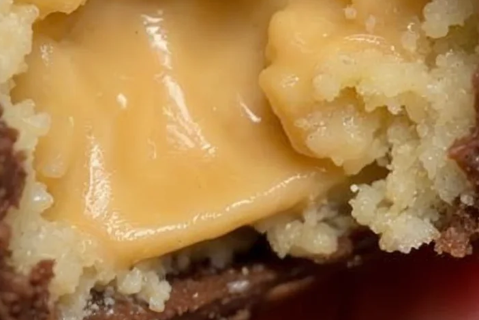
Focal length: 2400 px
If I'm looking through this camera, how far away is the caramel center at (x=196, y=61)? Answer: 15.6 cm
